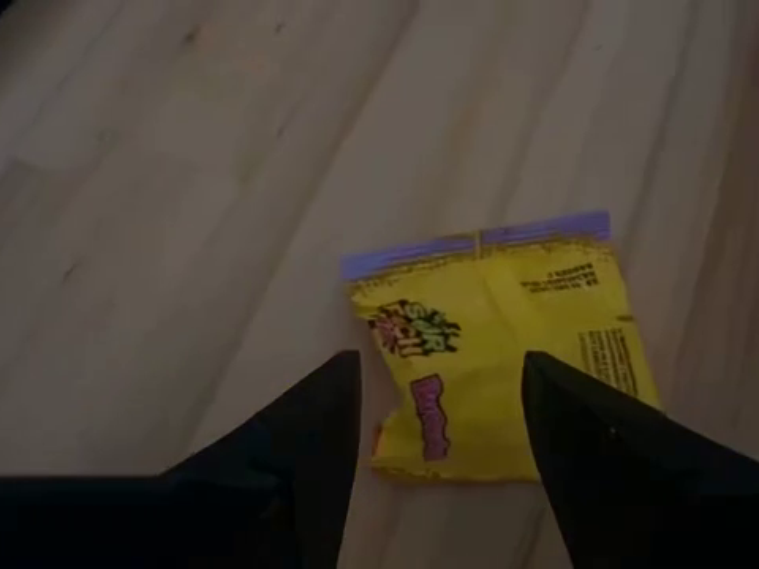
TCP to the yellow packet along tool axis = 2.1 cm
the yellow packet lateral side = right
